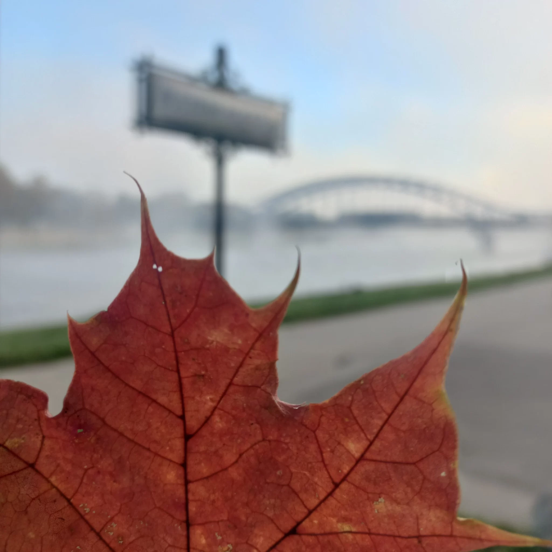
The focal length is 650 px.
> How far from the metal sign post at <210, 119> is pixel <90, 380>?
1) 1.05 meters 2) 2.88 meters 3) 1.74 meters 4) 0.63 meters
2) 2.88 meters
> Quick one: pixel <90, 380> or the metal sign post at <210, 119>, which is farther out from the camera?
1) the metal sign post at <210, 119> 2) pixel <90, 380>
1) the metal sign post at <210, 119>
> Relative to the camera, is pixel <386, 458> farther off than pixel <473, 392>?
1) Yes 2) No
2) No
